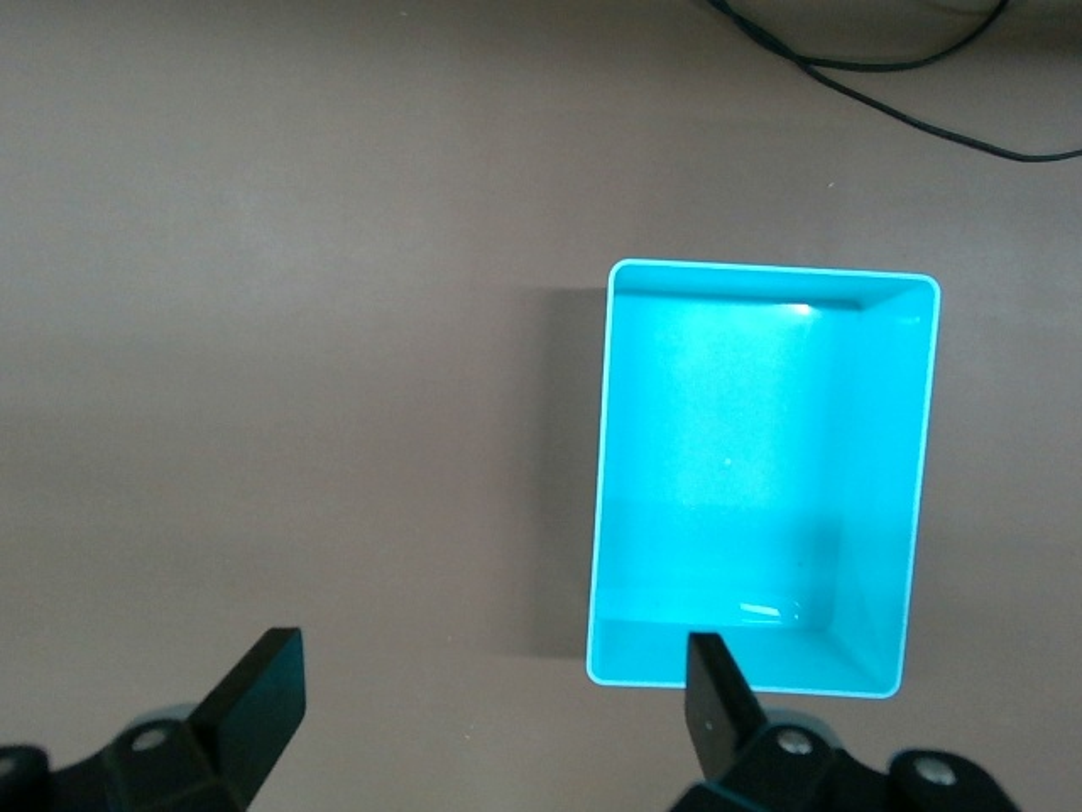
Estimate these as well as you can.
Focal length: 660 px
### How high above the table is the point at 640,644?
approximately 47 mm

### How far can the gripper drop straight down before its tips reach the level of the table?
approximately 422 mm

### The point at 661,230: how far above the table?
approximately 0 mm

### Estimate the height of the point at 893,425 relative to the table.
approximately 71 mm

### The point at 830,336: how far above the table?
approximately 0 mm

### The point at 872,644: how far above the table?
approximately 81 mm

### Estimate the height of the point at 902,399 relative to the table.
approximately 79 mm

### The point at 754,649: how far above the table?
approximately 47 mm

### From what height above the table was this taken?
approximately 579 mm

